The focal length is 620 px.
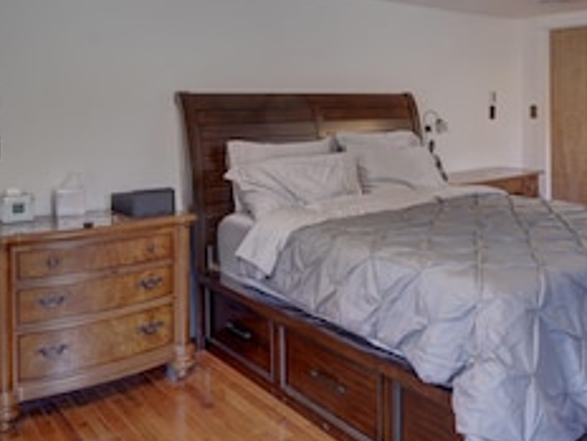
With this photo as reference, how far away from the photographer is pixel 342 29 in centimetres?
451

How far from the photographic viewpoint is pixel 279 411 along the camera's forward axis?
125 inches

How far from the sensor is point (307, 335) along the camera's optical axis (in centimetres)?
297

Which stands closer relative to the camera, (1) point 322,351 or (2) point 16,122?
(1) point 322,351

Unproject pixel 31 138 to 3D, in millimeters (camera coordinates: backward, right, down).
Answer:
(-3694, -1316, -479)

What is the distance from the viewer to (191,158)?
396 centimetres

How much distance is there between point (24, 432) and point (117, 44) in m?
2.00

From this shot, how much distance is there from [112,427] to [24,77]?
182 centimetres

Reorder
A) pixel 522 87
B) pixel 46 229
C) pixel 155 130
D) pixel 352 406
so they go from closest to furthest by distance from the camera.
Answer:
pixel 352 406 → pixel 46 229 → pixel 155 130 → pixel 522 87

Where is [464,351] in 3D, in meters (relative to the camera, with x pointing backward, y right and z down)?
(-2.09, 0.59, 0.43)

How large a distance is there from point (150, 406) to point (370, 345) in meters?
1.28

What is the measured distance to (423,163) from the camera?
4.24 meters

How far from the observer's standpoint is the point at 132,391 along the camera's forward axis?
356 cm

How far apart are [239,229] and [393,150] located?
1238 millimetres

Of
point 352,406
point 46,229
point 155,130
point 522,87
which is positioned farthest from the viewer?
point 522,87

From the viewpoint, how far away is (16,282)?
10.7ft

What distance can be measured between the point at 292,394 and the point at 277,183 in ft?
3.78

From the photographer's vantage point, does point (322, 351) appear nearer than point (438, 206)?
Yes

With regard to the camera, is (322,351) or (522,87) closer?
(322,351)

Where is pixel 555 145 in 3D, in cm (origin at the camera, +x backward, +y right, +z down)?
(-557, 256, -71)

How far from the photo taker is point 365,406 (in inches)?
105

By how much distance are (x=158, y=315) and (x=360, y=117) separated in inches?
75.8

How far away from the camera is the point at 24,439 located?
3200 millimetres
